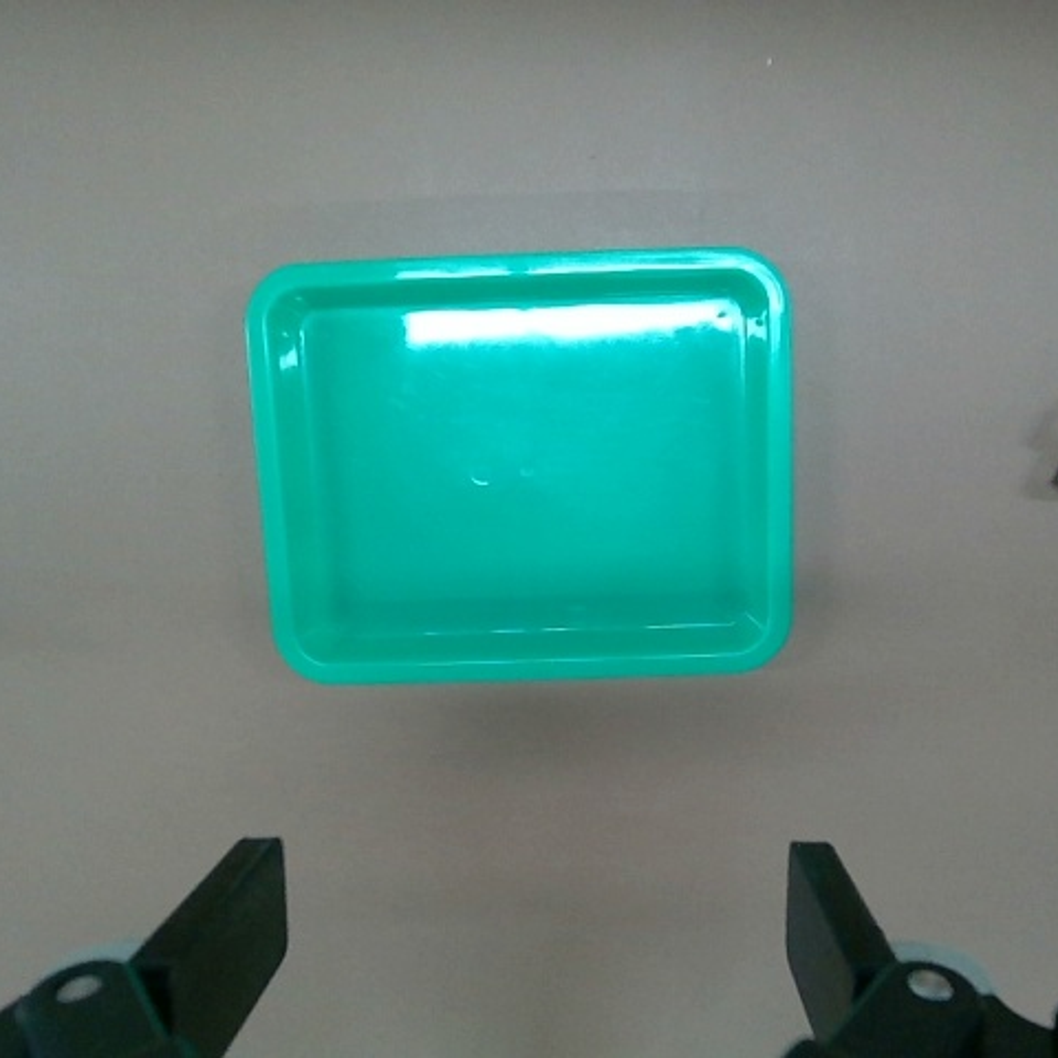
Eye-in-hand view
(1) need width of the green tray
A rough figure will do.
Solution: 328 millimetres
